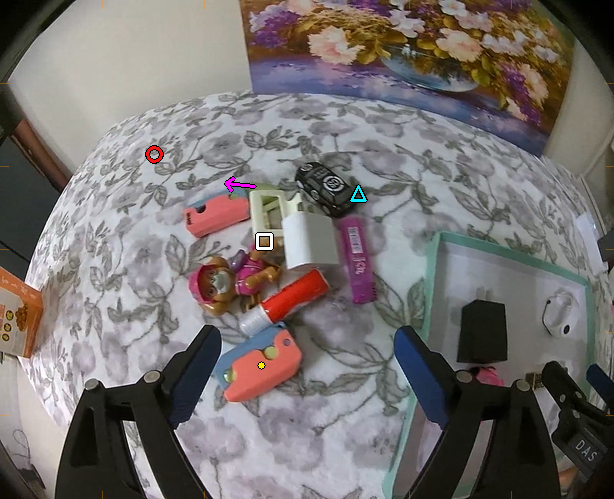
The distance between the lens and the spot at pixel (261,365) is 158 mm.
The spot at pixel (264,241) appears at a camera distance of 197 mm.
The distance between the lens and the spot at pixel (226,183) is 242 mm.
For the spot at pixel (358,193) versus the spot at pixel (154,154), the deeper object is the spot at pixel (154,154).
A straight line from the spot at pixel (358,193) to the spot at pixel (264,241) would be 112 mm long.
